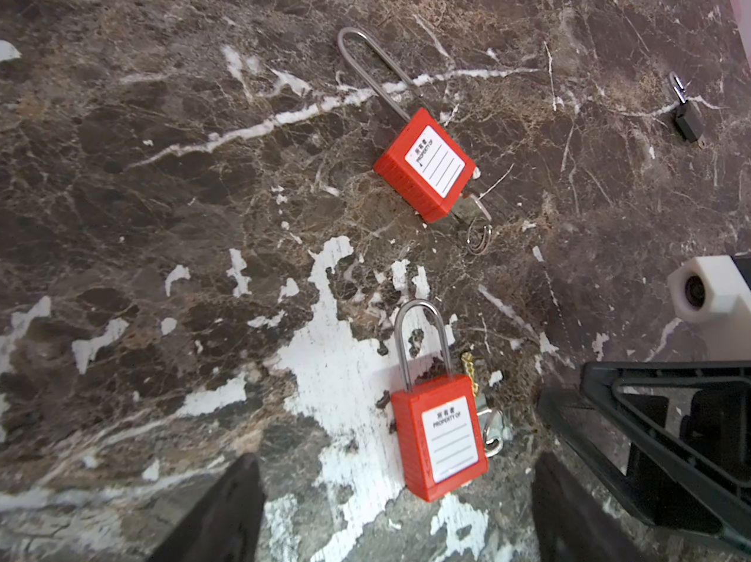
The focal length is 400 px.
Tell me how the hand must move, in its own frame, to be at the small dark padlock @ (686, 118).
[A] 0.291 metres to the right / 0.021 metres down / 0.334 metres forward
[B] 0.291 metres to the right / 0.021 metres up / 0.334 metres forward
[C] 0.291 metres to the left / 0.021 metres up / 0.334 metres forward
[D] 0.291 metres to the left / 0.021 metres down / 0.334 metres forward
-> B
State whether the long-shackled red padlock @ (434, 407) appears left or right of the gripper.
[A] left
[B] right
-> B
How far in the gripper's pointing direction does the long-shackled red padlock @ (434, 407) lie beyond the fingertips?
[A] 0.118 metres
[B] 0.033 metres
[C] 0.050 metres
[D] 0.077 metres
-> D
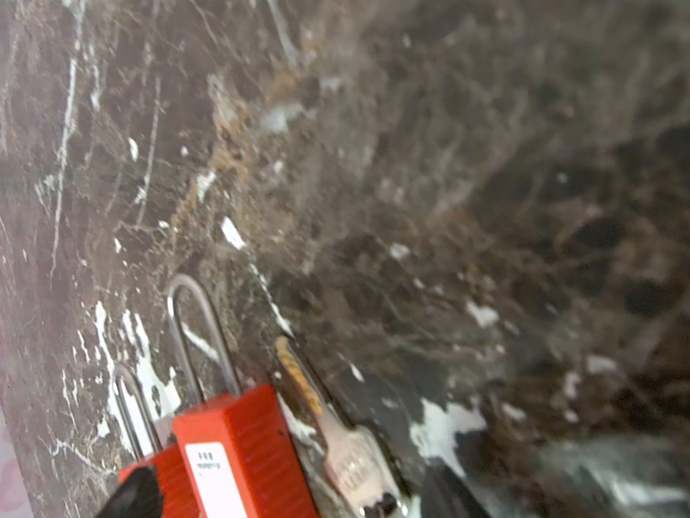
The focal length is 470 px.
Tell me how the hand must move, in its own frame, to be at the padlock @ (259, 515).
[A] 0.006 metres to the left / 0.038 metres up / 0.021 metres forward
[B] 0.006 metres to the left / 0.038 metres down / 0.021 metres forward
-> B
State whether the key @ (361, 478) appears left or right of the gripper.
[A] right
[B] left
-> A
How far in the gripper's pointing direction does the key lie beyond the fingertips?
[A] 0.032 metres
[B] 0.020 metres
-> B
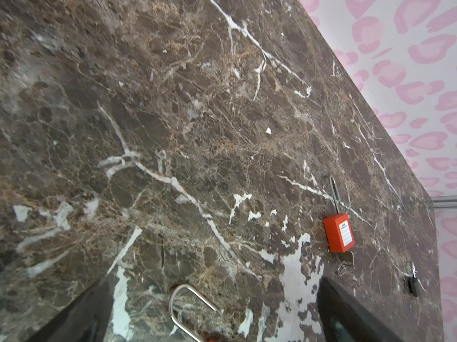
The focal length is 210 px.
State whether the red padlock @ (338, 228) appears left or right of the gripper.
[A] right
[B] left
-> A
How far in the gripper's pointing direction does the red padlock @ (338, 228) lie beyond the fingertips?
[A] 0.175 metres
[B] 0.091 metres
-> A
